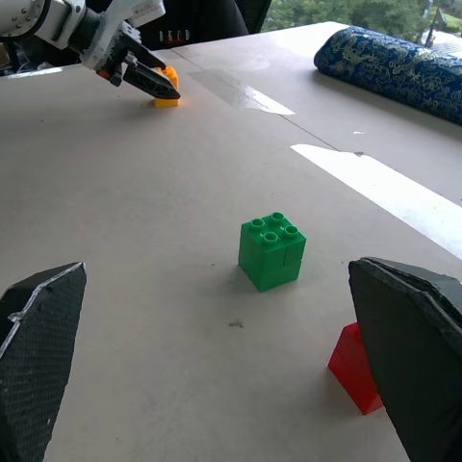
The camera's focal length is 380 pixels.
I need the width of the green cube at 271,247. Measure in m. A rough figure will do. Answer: Width-wise, the green cube at 271,247 comes in at 0.05 m.
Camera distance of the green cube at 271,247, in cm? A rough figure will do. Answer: From where the picture was taken, the green cube at 271,247 is about 23 cm away.
